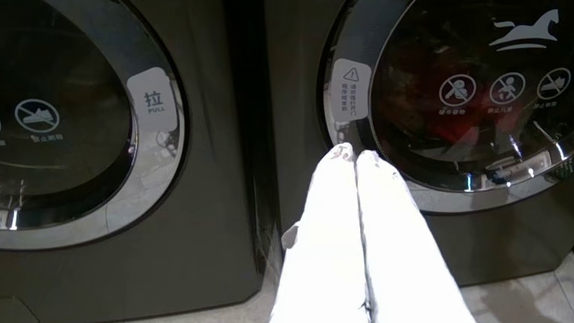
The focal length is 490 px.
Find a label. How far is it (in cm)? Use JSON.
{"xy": [150, 84], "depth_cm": 64.2}
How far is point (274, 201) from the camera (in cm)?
88.7
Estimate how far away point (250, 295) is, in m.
1.083
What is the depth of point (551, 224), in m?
0.991
